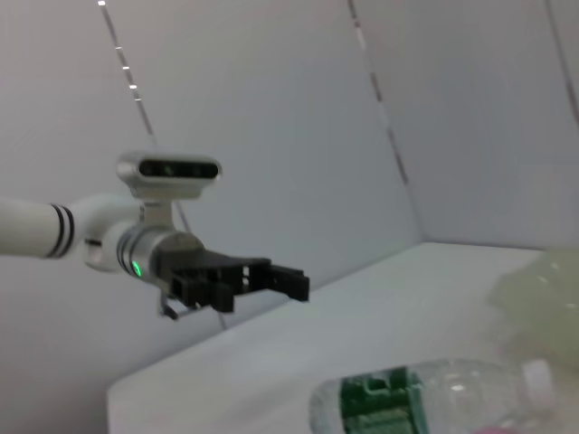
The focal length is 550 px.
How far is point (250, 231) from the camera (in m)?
0.95
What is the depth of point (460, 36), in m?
0.75
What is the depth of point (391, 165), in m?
1.02
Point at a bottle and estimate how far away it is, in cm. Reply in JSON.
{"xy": [443, 397], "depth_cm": 38.7}
